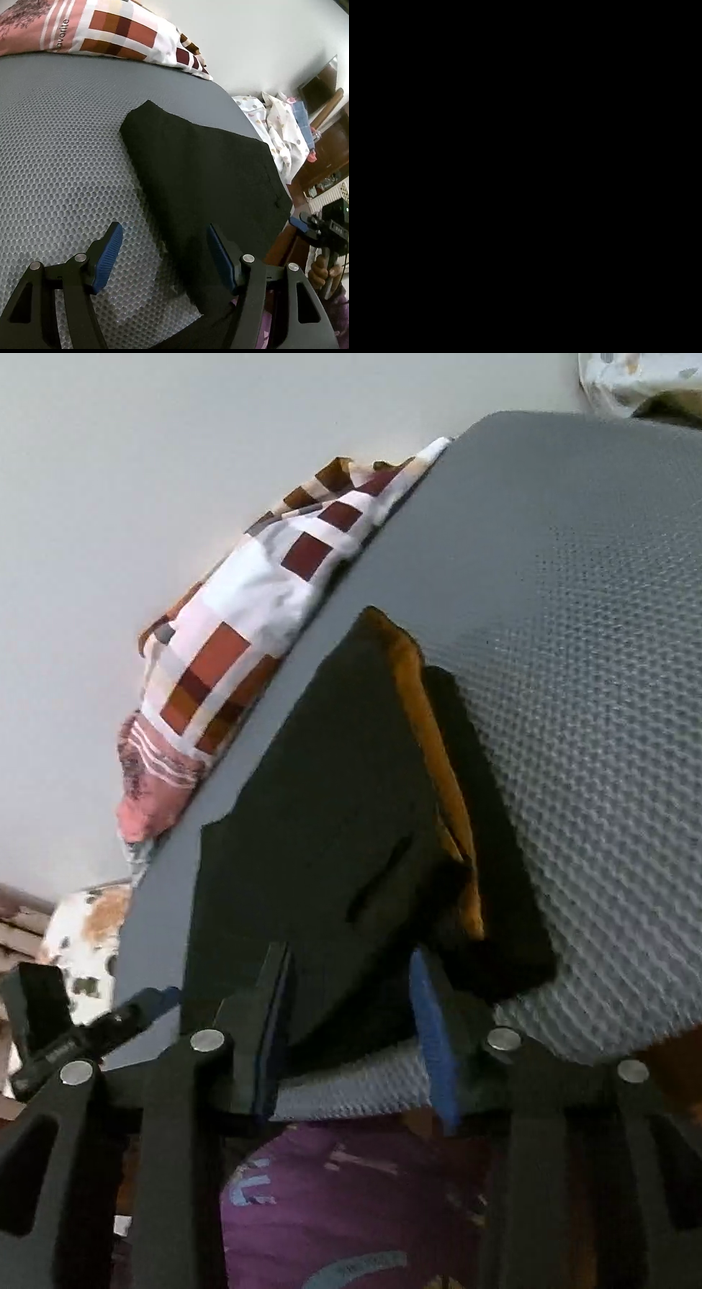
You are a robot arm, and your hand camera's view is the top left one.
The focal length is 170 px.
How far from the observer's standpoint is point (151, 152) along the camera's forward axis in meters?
0.177

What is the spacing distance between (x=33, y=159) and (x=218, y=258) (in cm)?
18.1

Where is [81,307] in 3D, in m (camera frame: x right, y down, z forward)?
(-0.034, 0.050, 0.040)

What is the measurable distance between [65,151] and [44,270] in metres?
0.125

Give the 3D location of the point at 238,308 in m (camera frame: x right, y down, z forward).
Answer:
(0.027, 0.053, 0.047)

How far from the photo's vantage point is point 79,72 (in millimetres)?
217

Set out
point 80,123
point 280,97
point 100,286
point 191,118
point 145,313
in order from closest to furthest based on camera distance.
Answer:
point 100,286, point 145,313, point 80,123, point 191,118, point 280,97

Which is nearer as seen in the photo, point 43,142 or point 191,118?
point 43,142

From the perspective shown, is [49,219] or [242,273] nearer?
[242,273]

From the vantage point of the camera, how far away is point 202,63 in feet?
1.677

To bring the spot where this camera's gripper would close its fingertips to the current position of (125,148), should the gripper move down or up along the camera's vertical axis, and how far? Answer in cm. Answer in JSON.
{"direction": "up", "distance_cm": 7.2}

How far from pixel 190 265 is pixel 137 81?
1.061ft

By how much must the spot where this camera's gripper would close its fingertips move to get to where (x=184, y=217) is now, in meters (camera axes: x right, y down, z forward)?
(0.018, 0.001, 0.026)

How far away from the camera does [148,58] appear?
1.139ft

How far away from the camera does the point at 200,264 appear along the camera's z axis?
135mm

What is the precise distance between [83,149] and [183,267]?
0.157 metres

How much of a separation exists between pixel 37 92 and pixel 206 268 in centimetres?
30.4

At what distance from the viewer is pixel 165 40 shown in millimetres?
334

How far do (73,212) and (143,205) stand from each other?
0.070 metres

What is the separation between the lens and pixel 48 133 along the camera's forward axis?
141mm

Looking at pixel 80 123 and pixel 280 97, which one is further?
pixel 280 97

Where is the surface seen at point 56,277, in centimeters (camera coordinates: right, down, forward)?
(-5.8, 5.1, 5.5)

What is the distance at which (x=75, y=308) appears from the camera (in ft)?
0.125

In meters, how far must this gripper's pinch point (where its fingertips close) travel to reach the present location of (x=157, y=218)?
0.030

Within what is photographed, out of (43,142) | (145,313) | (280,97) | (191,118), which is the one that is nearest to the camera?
(145,313)

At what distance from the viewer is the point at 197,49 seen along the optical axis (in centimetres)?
50.9

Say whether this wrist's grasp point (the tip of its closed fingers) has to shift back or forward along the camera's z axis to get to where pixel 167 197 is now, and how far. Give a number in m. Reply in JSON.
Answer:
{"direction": "forward", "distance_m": 0.030}
